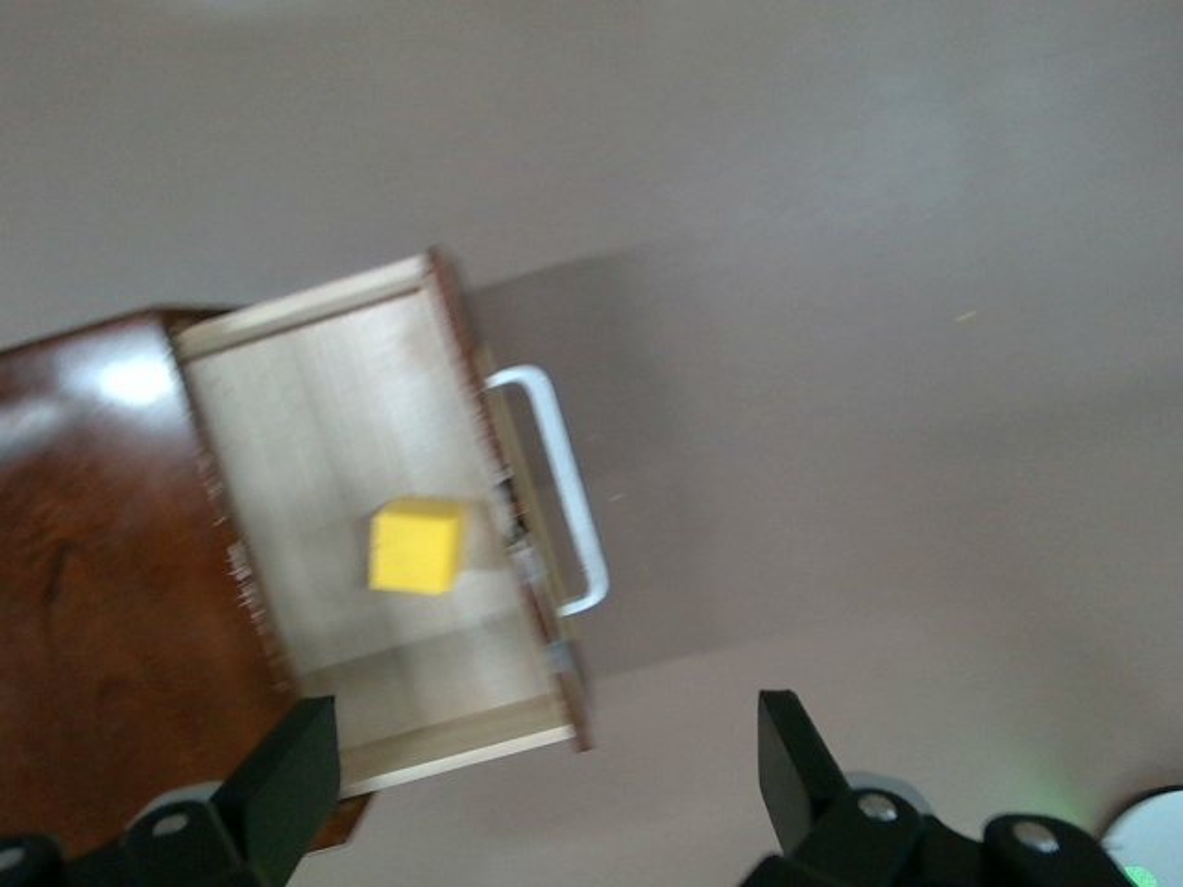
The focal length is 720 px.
- Printing this photo line by line beginning at the top, would the handle start printing later than the yellow cube near (416, 534)? Answer in JSON.
- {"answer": "no"}
- If someone viewed this photo upside down, would the handle look higher than the yellow cube near (416, 534) to them? Answer in JSON.
- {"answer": "no"}
